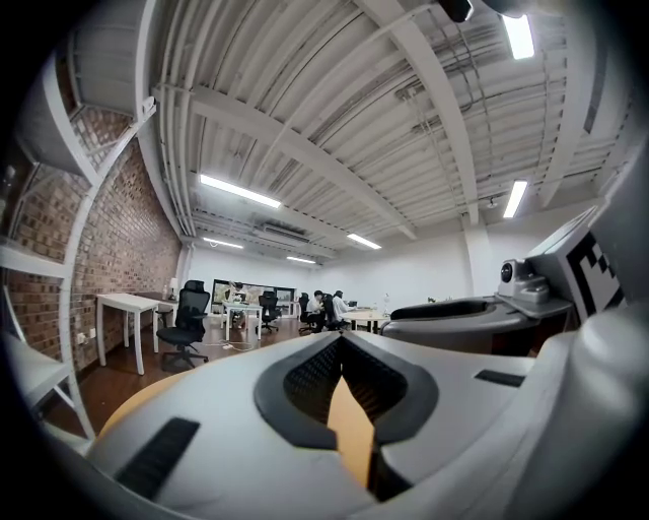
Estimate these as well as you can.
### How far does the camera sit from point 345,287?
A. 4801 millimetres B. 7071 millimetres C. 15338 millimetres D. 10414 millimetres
A

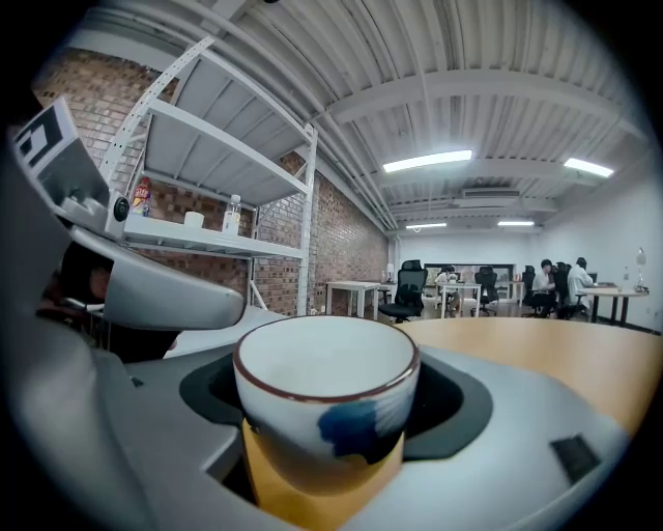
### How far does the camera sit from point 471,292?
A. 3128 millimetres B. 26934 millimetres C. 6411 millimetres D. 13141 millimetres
A

